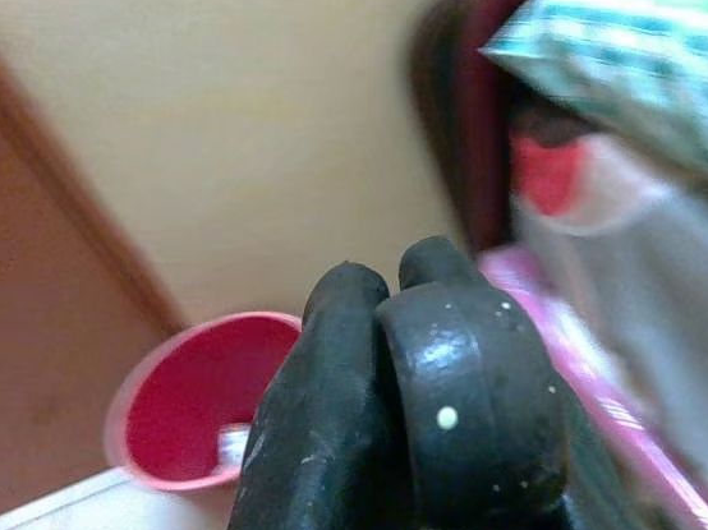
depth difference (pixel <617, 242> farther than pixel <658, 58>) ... 96 mm.
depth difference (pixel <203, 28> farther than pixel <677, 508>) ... 106 mm.
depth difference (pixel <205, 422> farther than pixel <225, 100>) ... 261 mm.
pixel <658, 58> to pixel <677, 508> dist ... 386 mm.
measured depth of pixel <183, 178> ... 670 mm.
